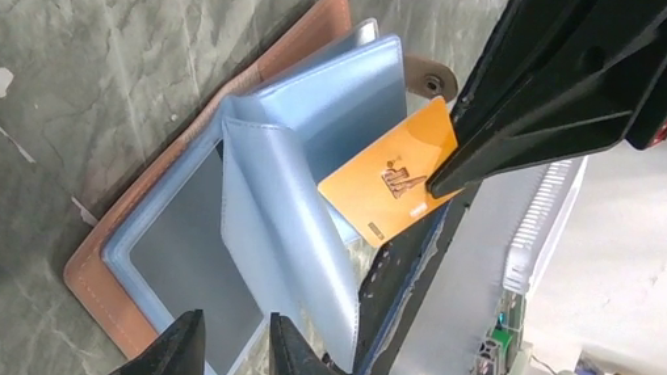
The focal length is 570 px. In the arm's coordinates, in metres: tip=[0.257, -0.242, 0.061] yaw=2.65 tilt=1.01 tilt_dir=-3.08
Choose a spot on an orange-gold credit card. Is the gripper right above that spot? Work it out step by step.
Orange-gold credit card: pixel (374, 190)
Spot straight below the gripper: (120, 278)
Gap right in the picture ~ 0.104 m
Gap up in the picture ~ 0.008 m
Picture right, in the arm's axes = (cos(yaw), sin(yaw)) = (cos(2.65), sin(2.65)) = (-0.882, 0.472)
Picture up, in the arm's axes = (-sin(yaw), cos(yaw)) = (-0.472, -0.882)
Move = gap right * picture right + gap up * picture up = 0.104 * (-0.882, 0.472) + 0.008 * (-0.472, -0.882) = (-0.096, 0.042) m
New position = tip + move = (0.257, -0.242) + (-0.096, 0.042) = (0.161, -0.200) m
Length of the move = sqrt((-0.096)**2 + 0.042**2) = 0.105 m
Lined up (within 0.02 m)? 0.105 >= 0.02, so no
